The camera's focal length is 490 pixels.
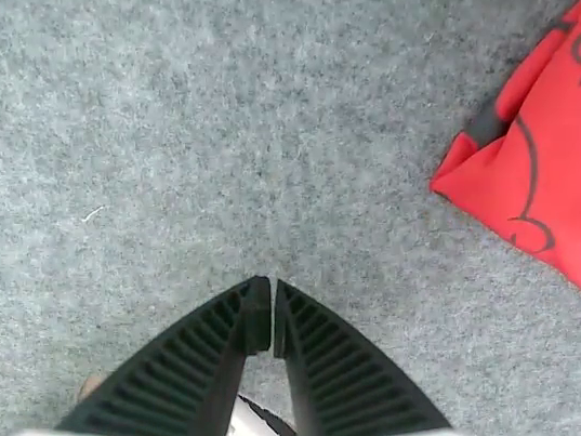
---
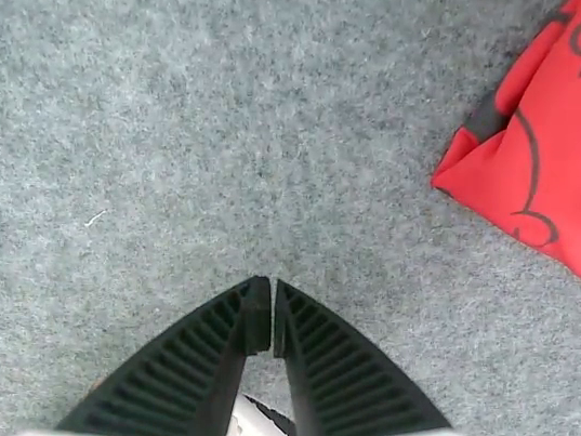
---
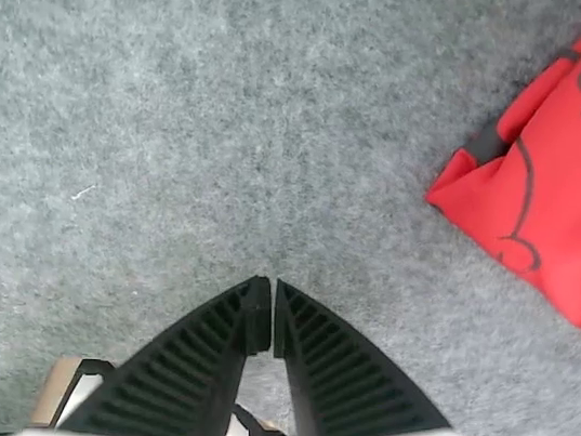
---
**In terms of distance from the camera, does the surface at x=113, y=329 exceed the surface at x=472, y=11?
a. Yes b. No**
a

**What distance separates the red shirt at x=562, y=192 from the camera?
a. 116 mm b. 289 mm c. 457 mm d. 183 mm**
d

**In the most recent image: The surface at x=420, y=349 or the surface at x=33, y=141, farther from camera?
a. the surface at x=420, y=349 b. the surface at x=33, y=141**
a

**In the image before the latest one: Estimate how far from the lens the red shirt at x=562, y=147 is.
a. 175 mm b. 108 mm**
a

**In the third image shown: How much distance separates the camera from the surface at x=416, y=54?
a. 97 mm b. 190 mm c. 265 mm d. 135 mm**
b

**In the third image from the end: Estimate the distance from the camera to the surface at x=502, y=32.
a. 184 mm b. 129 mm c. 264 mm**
a

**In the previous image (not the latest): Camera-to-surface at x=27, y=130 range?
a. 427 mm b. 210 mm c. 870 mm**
b

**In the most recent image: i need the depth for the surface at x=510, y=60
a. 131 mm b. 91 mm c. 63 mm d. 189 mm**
d

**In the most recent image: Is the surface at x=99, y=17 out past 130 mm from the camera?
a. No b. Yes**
b

